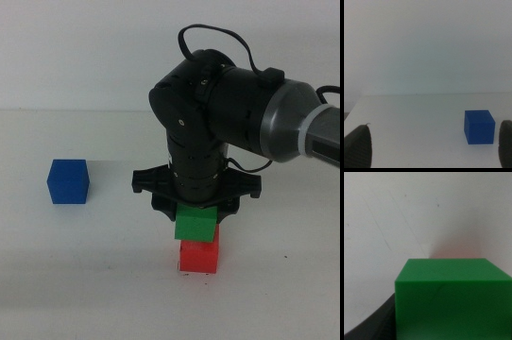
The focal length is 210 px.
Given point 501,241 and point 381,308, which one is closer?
point 381,308

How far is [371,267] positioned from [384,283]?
19mm

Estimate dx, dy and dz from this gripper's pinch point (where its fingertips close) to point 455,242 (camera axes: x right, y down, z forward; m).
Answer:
(0.013, -0.044, 0.074)

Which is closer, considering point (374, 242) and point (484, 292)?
point (484, 292)

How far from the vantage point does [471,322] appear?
99mm

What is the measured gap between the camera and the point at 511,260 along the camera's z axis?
19.2 cm

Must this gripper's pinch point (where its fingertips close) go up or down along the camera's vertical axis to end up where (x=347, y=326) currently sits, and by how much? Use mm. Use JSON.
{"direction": "down", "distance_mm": 37}

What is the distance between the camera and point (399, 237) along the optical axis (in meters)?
0.193

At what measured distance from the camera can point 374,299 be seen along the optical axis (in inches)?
7.98

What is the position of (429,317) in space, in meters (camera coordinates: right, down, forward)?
(0.001, 0.029, 0.099)

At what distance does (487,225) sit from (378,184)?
0.102 meters

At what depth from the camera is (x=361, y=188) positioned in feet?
0.615

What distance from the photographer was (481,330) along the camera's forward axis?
0.326ft

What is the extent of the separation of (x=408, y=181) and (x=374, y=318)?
13.1 cm

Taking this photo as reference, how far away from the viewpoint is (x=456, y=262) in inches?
5.83

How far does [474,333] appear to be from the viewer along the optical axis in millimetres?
100

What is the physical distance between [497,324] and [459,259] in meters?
0.071

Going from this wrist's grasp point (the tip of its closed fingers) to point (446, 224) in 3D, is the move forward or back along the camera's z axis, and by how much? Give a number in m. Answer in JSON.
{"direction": "forward", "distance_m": 0.072}

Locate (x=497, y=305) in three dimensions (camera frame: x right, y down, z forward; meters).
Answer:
(0.033, 0.023, 0.098)

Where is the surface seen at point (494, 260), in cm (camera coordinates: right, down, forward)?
(6.2, 0.4, 19.3)

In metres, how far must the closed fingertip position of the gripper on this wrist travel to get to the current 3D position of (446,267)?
0.027

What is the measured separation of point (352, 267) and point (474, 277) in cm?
13.2

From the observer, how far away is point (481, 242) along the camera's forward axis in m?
0.191

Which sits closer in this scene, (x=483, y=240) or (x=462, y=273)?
(x=462, y=273)

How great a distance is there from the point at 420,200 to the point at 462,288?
0.368 feet
